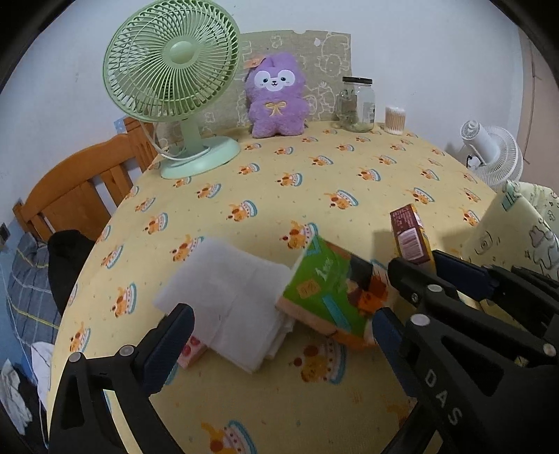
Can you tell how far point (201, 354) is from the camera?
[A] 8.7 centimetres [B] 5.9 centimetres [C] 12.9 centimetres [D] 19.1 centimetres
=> C
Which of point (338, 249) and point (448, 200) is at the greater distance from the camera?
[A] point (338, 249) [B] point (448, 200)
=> B
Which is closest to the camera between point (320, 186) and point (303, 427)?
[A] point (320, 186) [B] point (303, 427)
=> B
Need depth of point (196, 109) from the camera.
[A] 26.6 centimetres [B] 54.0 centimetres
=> A
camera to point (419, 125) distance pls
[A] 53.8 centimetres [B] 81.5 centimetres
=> A
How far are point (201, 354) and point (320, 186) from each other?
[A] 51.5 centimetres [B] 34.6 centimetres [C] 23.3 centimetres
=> C
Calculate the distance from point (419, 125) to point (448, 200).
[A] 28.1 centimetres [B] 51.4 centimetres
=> B
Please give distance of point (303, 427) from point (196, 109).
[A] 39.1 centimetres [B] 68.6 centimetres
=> A
